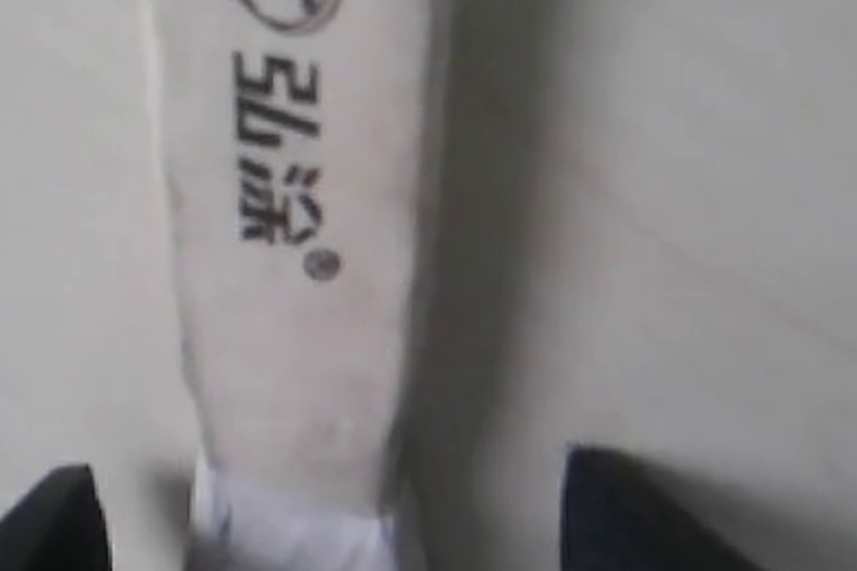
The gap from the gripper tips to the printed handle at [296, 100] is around 52 mm.
